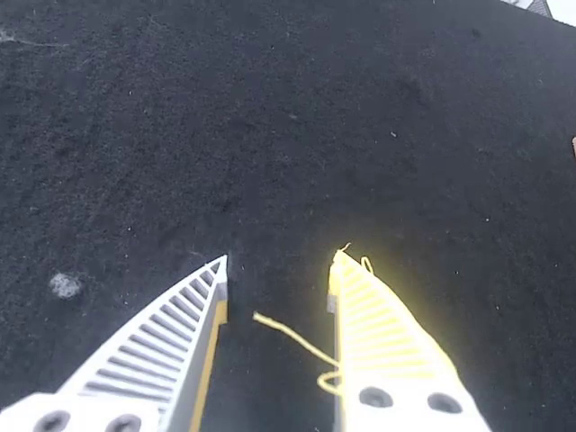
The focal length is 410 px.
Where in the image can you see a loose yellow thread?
(291, 334)

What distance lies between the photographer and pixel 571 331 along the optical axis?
209mm

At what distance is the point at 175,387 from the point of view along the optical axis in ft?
0.273

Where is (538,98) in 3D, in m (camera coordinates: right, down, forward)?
(0.196, -0.084, 0.308)

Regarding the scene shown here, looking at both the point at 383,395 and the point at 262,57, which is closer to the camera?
the point at 383,395

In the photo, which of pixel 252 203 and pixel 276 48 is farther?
pixel 276 48

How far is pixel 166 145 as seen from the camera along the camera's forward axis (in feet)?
0.699

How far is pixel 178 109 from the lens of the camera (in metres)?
0.227

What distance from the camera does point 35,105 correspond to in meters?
0.208

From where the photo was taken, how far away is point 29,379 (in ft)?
0.493

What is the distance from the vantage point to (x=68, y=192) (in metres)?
0.189

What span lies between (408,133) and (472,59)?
10.9 cm

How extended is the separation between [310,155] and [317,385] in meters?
0.120

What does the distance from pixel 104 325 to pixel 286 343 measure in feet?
0.245

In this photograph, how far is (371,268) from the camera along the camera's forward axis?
0.203 m

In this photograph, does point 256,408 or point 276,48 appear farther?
point 276,48

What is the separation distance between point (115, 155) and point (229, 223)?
67 millimetres

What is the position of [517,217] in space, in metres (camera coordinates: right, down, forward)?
(0.141, 0.004, 0.242)
